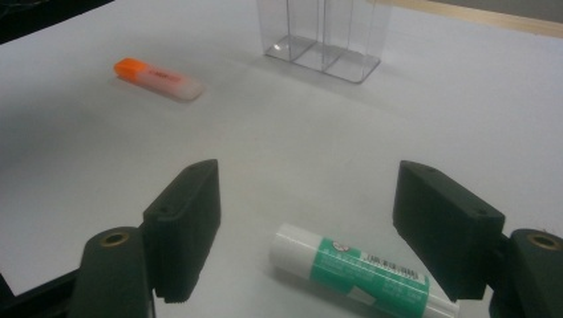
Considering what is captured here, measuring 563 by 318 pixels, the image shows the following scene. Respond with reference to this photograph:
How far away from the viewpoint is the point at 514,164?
21.6cm

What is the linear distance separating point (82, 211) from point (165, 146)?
7.9 centimetres

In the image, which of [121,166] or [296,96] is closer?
[121,166]

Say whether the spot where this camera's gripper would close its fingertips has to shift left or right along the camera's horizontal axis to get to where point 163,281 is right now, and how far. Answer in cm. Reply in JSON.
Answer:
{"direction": "left", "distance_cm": 3.6}

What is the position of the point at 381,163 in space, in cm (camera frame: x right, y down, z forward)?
(7.9, 0.4, 22.6)

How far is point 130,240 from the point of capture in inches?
2.48

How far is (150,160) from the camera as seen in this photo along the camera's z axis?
0.799 ft

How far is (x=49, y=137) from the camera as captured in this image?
27.1 centimetres

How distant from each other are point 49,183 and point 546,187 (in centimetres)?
37.7

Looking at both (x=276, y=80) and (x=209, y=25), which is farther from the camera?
(x=209, y=25)

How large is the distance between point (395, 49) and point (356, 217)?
0.763 ft

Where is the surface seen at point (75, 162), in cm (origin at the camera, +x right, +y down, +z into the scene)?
(-17.8, 0.3, 24.8)

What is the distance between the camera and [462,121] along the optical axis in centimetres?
25.1

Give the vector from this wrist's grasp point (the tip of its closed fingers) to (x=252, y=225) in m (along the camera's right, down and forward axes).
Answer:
(-0.028, 0.039, 0.085)

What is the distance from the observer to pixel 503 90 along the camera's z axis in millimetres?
275

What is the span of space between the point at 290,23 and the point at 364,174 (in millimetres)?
175

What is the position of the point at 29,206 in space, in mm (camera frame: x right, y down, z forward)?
(-193, 36, 220)

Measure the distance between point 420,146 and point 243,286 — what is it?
173 mm

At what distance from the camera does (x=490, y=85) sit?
28.1cm

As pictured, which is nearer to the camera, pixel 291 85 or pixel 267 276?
pixel 267 276

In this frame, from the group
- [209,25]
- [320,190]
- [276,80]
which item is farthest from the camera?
[209,25]

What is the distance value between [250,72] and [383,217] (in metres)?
0.21

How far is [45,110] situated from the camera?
0.982ft

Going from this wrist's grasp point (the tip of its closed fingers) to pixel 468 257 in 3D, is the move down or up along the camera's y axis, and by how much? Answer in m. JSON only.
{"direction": "down", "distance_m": 0.017}

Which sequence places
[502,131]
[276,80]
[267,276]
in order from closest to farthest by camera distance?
[267,276], [502,131], [276,80]

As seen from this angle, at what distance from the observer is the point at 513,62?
30.5cm

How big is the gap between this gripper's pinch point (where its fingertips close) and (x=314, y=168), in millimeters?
116
